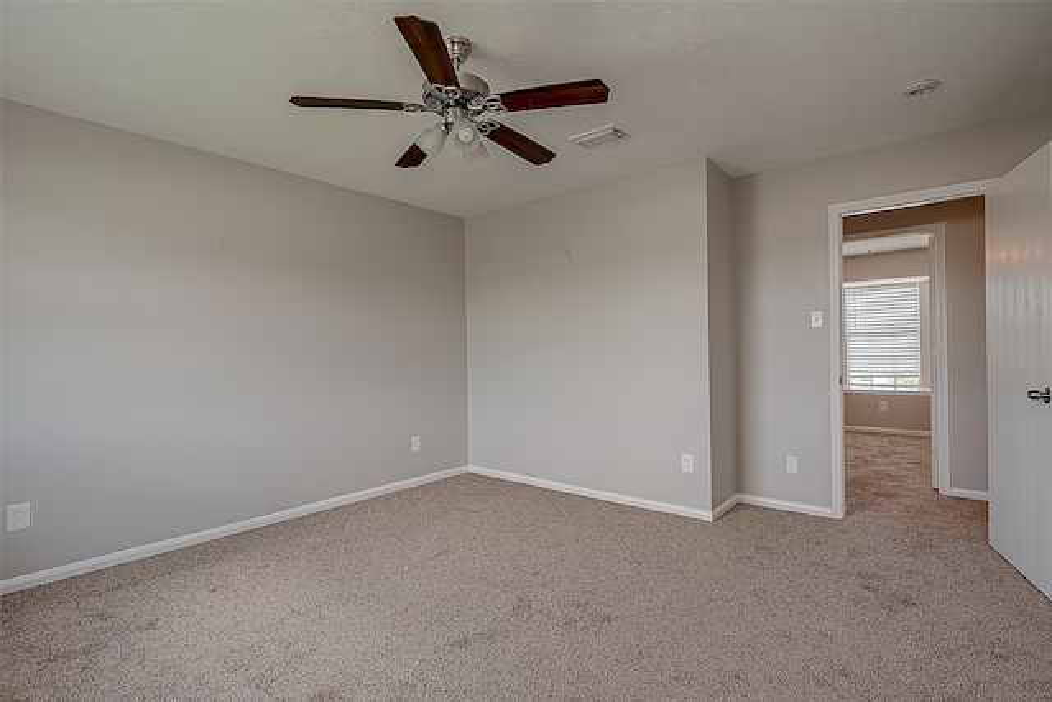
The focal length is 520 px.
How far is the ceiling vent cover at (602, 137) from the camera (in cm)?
304.1
